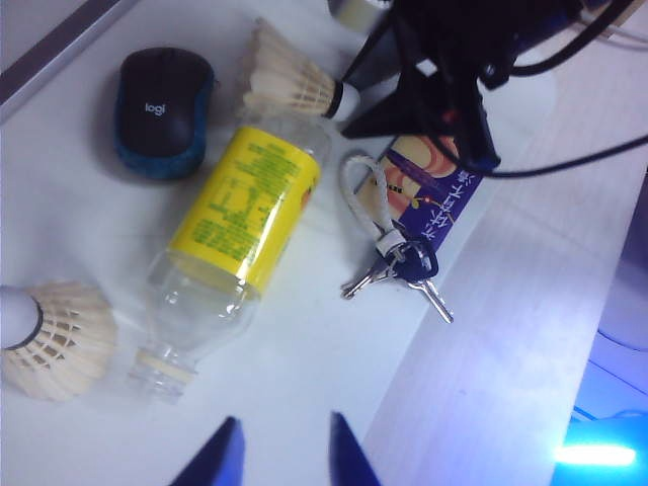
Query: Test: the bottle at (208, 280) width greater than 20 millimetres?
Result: Yes
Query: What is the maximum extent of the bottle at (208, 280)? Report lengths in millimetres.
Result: I'd put the bottle at (208, 280) at 181 millimetres.
